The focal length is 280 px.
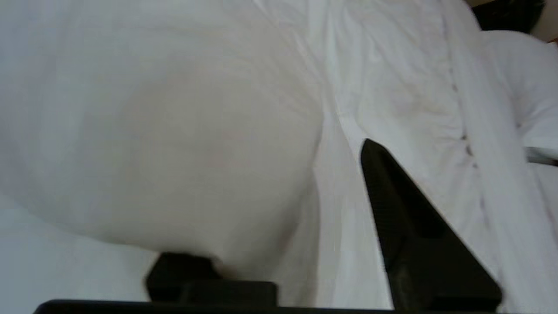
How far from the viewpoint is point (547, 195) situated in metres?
1.20

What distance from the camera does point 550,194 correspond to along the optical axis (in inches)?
47.18

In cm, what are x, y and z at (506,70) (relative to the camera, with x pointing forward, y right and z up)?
(151.9, 124.1, 49.8)

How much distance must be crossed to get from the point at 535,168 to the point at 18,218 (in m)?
1.74

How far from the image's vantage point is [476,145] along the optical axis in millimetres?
972

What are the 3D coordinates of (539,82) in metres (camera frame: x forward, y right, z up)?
(1.390, 1.298, 0.394)

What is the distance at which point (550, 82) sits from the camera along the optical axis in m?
1.39

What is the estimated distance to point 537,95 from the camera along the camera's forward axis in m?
1.35

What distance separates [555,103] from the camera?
4.283 feet

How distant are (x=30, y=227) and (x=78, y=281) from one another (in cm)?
6.9

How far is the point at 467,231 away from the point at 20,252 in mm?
823

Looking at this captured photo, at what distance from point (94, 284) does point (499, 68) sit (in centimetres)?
199.7

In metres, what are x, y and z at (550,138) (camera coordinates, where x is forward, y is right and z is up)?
(1.248, 1.214, 0.106)

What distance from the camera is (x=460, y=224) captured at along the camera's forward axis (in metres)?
0.68

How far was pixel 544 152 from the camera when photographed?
1265 millimetres

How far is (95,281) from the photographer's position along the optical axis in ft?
0.95
